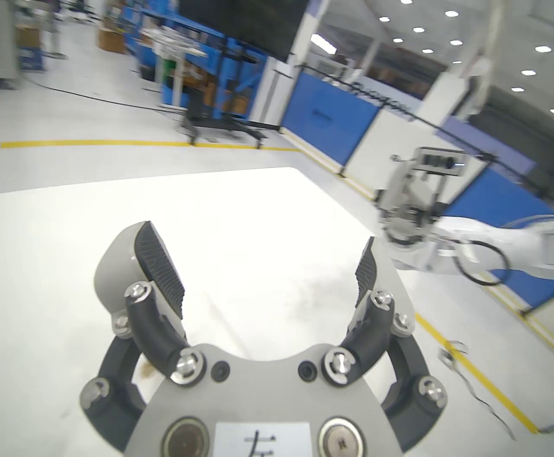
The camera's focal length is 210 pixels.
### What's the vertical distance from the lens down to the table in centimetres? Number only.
30.4

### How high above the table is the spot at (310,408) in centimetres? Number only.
24.5

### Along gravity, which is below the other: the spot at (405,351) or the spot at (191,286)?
spot at (191,286)

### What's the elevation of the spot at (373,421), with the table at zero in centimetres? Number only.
25.0

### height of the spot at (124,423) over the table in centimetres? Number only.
21.8

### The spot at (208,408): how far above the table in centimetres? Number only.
23.5

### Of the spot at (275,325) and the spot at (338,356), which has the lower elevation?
spot at (275,325)

